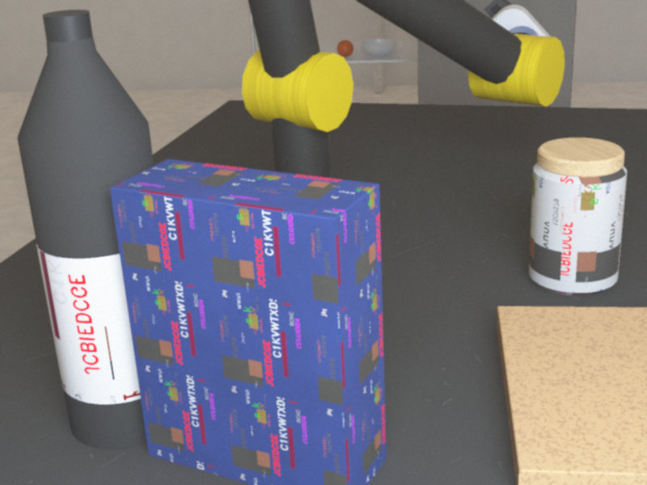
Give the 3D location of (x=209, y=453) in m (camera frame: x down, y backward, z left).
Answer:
(0.148, -0.641, 0.080)

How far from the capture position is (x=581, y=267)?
85.7cm

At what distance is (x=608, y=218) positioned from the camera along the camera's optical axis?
2.764 feet

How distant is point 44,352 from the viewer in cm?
82.3

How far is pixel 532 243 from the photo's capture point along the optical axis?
88.8cm

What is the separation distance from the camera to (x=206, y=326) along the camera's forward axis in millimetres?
597

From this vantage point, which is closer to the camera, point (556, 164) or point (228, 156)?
point (556, 164)

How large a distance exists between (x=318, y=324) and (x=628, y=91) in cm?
380.7

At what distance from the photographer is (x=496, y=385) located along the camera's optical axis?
0.736 m

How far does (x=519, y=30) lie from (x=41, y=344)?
70.0 cm

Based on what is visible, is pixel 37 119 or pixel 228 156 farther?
pixel 228 156

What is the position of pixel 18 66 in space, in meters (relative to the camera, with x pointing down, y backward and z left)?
(-0.873, -4.558, 1.514)

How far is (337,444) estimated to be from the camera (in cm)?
58.4

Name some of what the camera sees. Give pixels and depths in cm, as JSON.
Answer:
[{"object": "jar", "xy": [577, 215], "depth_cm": 83.8}]

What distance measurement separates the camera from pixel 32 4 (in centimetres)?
442.4

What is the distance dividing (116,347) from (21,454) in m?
0.118

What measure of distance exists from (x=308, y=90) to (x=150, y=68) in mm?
3743

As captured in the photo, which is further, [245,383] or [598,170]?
[598,170]
